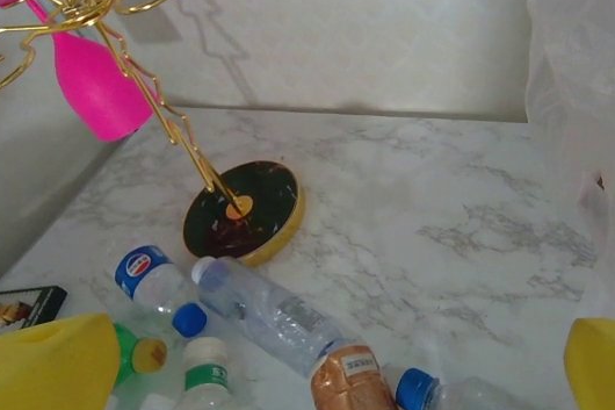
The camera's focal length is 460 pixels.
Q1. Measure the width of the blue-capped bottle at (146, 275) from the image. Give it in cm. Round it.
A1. Looks like 5cm.

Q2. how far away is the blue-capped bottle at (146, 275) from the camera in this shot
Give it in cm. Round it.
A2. About 47cm.

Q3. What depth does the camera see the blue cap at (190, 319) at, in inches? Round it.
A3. I'd say 18in.

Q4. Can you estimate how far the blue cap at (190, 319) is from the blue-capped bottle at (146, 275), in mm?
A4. Close to 69mm.

